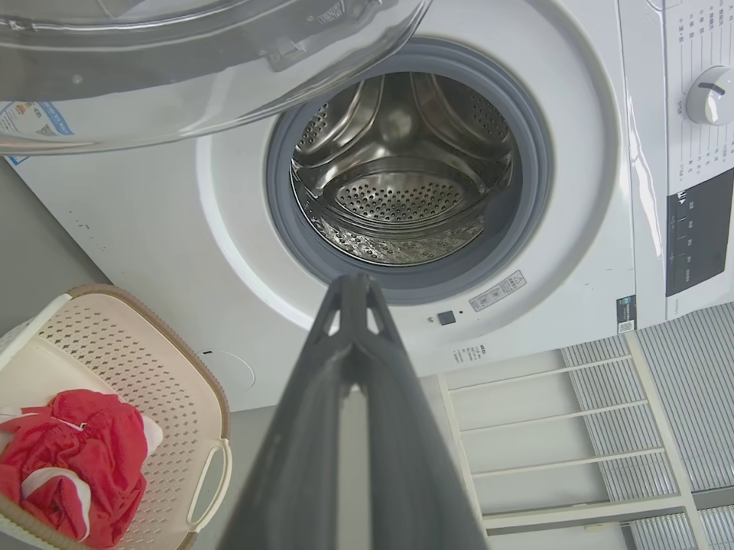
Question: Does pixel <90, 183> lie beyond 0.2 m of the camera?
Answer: yes

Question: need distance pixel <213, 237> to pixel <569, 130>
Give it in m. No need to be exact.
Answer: Around 0.45 m, point to point.

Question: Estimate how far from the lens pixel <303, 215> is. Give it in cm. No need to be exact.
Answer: Roughly 51 cm from the viewpoint.

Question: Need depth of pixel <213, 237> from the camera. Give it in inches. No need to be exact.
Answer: 20 in from the camera.

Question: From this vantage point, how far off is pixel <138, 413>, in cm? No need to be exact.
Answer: I'd estimate 49 cm.

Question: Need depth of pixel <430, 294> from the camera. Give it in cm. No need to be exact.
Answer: It's roughly 55 cm from the lens.

